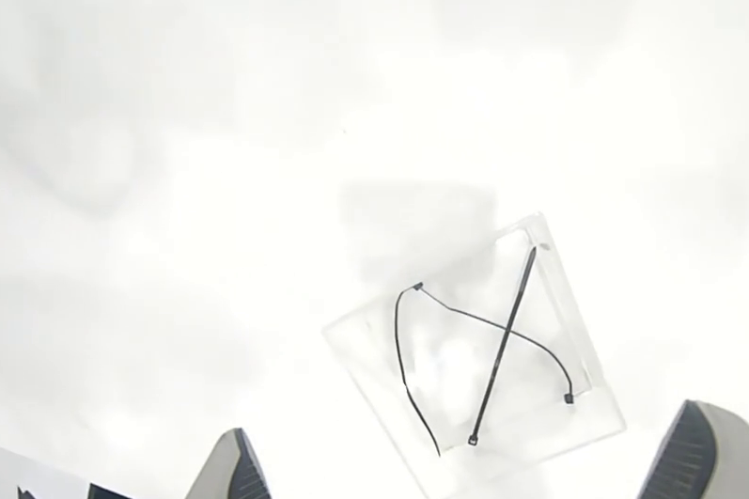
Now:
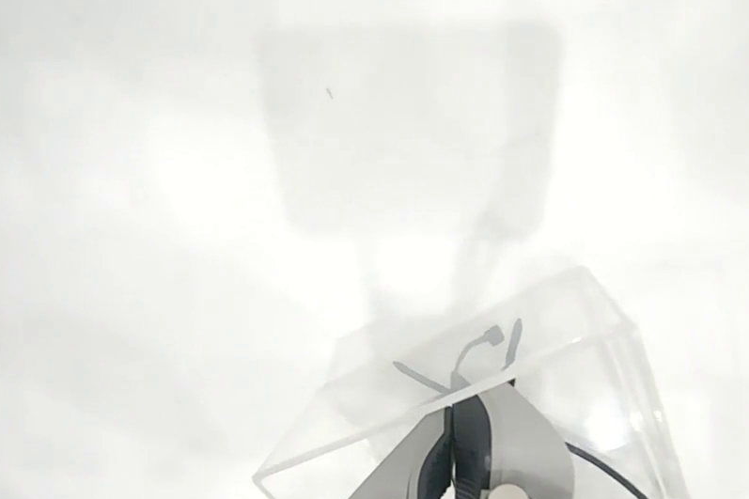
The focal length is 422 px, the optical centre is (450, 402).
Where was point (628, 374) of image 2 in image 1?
[549, 290]
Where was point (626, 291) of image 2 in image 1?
[538, 232]
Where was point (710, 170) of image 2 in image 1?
[574, 153]
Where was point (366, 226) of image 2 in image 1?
[374, 200]
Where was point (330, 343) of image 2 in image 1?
[350, 283]
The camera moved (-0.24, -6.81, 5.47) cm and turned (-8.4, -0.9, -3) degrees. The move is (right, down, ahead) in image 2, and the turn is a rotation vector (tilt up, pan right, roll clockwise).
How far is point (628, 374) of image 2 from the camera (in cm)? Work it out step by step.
In image 1: (549, 290)
Lens distortion: small
Corrected for the turn = (549, 290) rotated by (8.4, 0.9, 3) degrees = (569, 226)
Disparity in y = 226 - 374 = -148 px
Pixels from centre = 226 - 402 = -176 px
Depth = (focal length × move down - pixels from centre × move ahead) / disparity = (422 × (-6.81) - (-176) × 5.47) / (-148) = (-2873.82 - (-962.72)) / (-148) = -1911.1 / (-148) = 12.9 cm
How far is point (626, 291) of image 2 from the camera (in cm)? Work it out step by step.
In image 1: (538, 232)
Lens distortion: small
Corrected for the turn = (538, 232) rotated by (8.4, 0.9, 3) degrees = (563, 160)
Disparity in y = 160 - 291 = -131 px
Pixels from centre = 160 - 402 = -242 px
Depth = (focal length × move down - pixels from centre × move ahead) / disparity = (422 × (-6.81) - (-242) × 5.47) / (-131) = (-2873.82 - (-1323.74)) / (-131) = -1550.08 / (-131) = 11.8 cm
